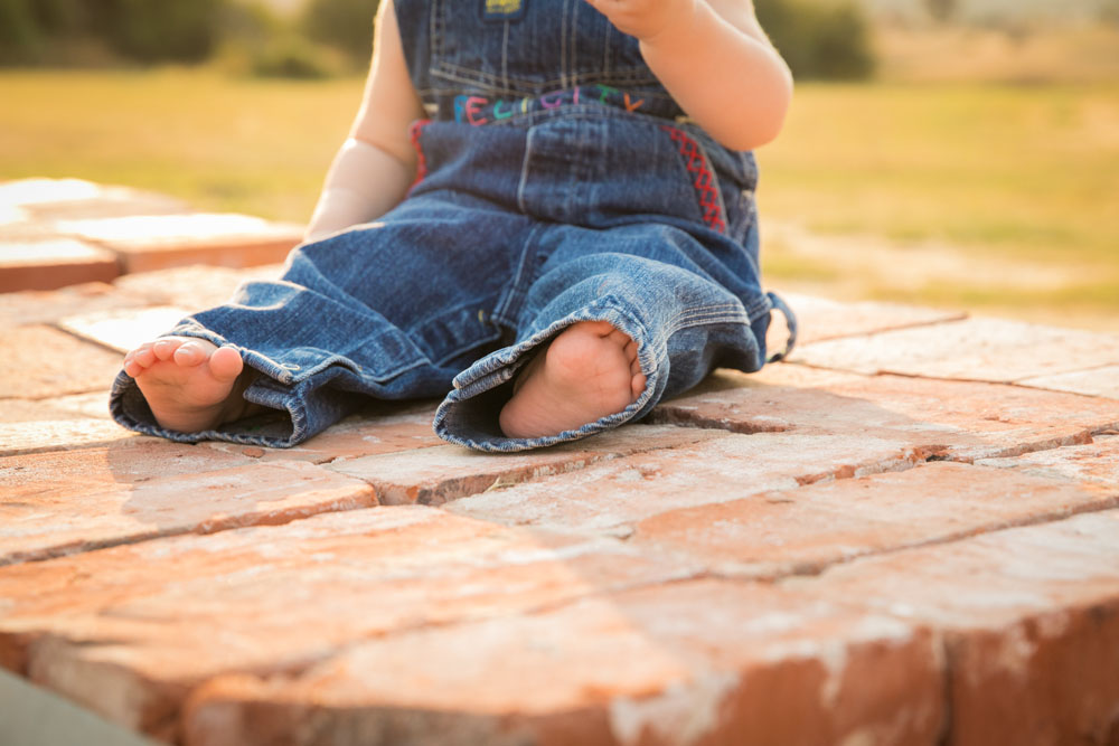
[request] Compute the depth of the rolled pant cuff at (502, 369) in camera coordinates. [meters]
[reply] That's 0.790 m.
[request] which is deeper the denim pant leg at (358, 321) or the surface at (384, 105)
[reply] It would be the surface at (384, 105).
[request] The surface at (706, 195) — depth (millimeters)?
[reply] The surface at (706, 195) sits about 939 mm away.
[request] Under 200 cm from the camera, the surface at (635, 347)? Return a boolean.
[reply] true
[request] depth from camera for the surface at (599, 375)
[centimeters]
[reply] Roughly 77.4 cm.
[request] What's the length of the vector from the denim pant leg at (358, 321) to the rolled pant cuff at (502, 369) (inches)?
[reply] I get 4.7 in.
